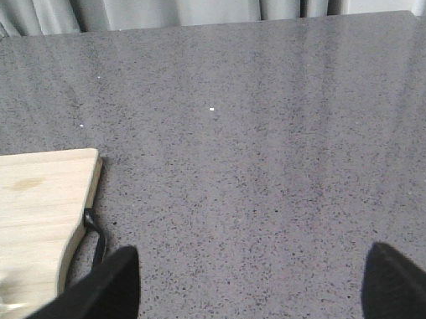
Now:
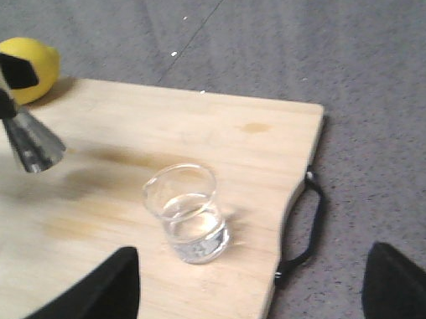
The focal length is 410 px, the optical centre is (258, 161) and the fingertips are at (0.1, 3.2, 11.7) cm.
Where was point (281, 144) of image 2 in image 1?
[55, 194]
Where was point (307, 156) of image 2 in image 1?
[82, 200]
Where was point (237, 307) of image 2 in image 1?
out of view
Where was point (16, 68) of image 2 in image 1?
out of view
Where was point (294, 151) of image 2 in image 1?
[69, 198]
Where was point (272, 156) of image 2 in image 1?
[45, 208]
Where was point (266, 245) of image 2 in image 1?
[42, 300]
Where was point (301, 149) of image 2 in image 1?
[76, 195]
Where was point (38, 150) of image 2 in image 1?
out of view
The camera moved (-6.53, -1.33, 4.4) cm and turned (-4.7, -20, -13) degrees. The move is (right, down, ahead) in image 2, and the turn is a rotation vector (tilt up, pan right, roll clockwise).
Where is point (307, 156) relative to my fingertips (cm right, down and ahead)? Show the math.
In image 1: (82, 200)
Lens distortion: small
With the camera's turn undone = (82, 200) rotated by (4.7, 20, 13) degrees = (234, 143)
Disparity in x = 234 − 307 = -73 px
Pixels from centre = 234 − 258 = -24 px
Depth = (focal length × move right − pixels from centre × move ahead) ÷ disparity = (410 × (-6.53) − (-24) × 4.4) ÷ (-73) = (-2677.3 − (-105.6)) ÷ (-73) = -2571.7 ÷ (-73) = 35.2 cm
Right of the camera = (x − centre x) × depth ÷ focal length = (307 − 258) × 35.2 ÷ 410 = 4.2 cm
Down from the camera = (y − centre y) × depth ÷ focal length = (156 − 161) × 35.2 ÷ 410 = -0.4 cm
Offset = (right, down, depth) − fingertips = (4.2, -0.4, 35.2) − (0.1, 3.2, 11.7) = (4.1, -3.6, 23.5) cm
Between the fingers? no
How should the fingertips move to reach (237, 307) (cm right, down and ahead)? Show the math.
In image 1: out of view, so can't triangulate
Depth ≈ 27.2 cm
Right of the camera = (x − centre x) × depth ÷ focal length = (237 − 258) × 27.2 ÷ 410 = -1.4 cm
Down from the camera = (y − centre y) × depth ÷ focal length = (307 − 161) × 27.2 ÷ 410 = 9.7 cm
Offset = (right, down, depth) − fingertips = (-1.4, 9.7, 27.2) − (0.1, 3.2, 11.7) = (-1.5, 6.5, 15.5) cm
Between the fingers? no
